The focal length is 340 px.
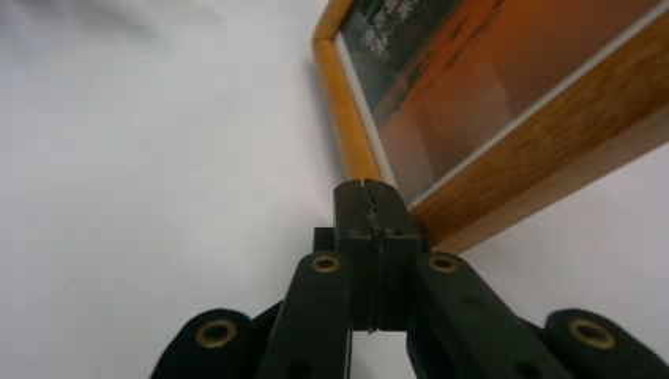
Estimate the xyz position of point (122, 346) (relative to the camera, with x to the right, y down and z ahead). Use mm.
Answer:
(-66, 49, 107)

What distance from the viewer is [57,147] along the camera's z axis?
14.4cm

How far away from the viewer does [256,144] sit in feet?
0.496

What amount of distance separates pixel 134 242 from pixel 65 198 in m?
0.036

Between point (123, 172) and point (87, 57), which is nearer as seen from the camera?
point (123, 172)

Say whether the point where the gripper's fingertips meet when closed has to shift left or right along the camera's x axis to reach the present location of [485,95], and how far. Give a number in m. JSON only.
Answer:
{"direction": "right", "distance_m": 0.031}

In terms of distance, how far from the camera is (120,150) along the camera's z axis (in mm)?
145

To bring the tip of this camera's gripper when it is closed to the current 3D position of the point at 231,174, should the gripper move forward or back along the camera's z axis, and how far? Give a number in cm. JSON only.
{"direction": "forward", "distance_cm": 3.0}

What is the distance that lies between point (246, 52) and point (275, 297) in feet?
0.419

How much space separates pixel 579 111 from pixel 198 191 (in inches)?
4.96

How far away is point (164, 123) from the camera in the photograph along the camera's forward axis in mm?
154

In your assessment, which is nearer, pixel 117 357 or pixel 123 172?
pixel 117 357

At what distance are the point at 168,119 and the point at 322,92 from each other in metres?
0.073

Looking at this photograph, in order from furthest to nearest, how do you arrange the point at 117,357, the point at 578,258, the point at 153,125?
the point at 153,125 → the point at 578,258 → the point at 117,357

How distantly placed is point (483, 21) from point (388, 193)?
0.054 m

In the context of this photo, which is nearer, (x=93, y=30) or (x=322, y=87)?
(x=322, y=87)

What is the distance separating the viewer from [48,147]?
14.3cm

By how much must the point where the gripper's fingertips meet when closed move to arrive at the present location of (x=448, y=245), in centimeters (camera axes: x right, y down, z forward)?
(1.9, 0.7, -3.0)

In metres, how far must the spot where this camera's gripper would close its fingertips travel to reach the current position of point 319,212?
0.028

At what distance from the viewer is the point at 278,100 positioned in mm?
165

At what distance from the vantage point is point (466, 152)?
0.079 m

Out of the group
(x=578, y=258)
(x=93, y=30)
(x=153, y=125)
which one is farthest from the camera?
(x=93, y=30)

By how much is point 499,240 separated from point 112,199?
151 millimetres

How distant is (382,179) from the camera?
0.107 metres

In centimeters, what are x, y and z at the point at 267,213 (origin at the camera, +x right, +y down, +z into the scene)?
(-2.6, 1.0, 13.5)

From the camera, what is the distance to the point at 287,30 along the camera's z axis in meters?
0.191

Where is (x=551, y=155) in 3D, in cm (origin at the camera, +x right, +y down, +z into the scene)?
(4.4, -0.7, 6.9)
